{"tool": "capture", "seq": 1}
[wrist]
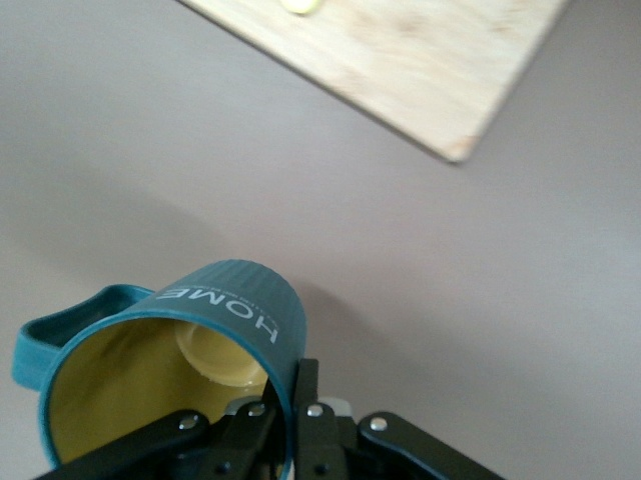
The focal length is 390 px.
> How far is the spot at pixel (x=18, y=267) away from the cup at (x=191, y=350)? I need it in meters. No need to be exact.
0.24 meters
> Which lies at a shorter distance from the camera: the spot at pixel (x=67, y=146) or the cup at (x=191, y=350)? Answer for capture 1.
the cup at (x=191, y=350)
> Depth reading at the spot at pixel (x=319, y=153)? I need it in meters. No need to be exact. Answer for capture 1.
0.30 meters
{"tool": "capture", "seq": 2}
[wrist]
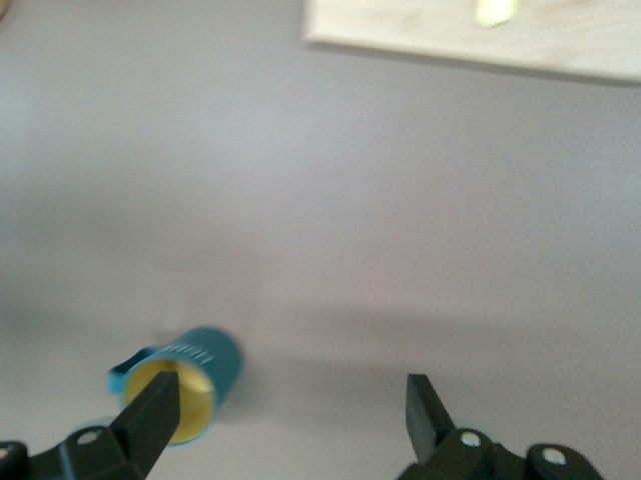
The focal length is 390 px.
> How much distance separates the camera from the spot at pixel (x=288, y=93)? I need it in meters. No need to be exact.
0.39 meters
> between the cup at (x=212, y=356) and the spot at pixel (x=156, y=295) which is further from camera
the spot at pixel (x=156, y=295)
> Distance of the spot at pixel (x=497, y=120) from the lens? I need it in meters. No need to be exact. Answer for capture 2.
0.38 meters
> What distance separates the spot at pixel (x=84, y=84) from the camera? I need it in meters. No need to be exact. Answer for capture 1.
0.31 meters
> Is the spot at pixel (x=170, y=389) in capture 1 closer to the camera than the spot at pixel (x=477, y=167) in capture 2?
yes
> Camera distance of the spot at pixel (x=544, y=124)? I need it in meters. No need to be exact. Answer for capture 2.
0.38 meters
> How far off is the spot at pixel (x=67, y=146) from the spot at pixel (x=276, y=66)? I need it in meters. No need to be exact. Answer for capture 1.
0.19 meters
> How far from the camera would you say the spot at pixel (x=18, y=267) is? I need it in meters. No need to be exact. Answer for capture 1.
0.33 meters
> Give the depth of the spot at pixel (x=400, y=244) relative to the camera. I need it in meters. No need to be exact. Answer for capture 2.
0.40 meters
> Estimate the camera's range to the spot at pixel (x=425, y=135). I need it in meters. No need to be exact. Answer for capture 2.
0.39 meters
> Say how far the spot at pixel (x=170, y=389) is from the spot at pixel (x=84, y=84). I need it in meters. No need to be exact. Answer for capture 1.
0.26 meters
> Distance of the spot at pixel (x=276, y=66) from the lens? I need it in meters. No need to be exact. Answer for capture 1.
0.30 meters
